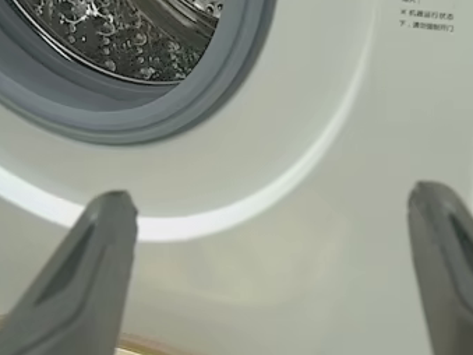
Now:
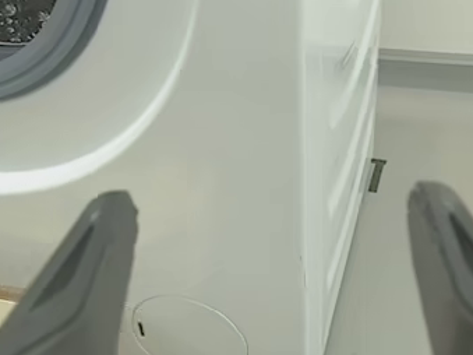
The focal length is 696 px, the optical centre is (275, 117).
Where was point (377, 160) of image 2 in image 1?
out of view
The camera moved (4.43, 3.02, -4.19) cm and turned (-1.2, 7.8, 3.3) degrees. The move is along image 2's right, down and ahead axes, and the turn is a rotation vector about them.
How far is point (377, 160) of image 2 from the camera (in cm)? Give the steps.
In image 1: out of view, so can't triangulate
Depth by eye ≈ 97.9 cm
